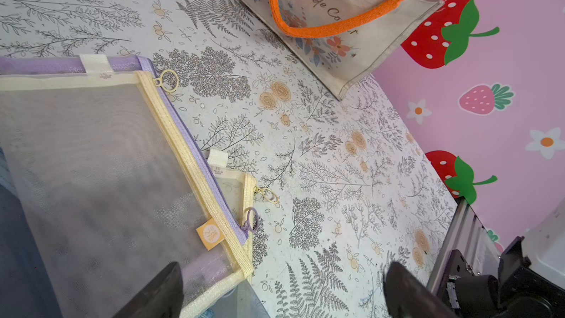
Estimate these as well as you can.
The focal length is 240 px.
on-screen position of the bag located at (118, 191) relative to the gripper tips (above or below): above
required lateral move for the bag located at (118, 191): left
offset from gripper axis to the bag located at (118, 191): 5.7 inches to the left, 1.7 inches down
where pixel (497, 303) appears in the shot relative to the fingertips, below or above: below
